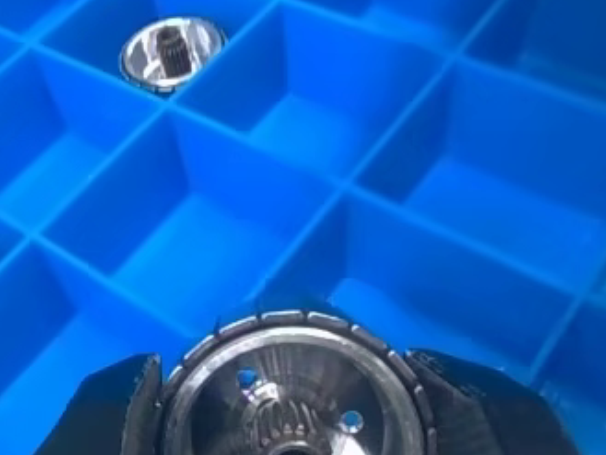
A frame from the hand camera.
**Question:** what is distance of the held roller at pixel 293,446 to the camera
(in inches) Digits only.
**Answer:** 3.4

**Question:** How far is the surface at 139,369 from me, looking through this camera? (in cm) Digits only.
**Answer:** 8.6

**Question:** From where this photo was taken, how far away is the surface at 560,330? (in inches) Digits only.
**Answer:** 6.0

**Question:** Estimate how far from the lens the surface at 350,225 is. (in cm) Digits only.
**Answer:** 18.2

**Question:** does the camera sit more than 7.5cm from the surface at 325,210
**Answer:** Yes

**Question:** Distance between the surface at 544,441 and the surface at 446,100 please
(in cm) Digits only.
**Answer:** 14.4

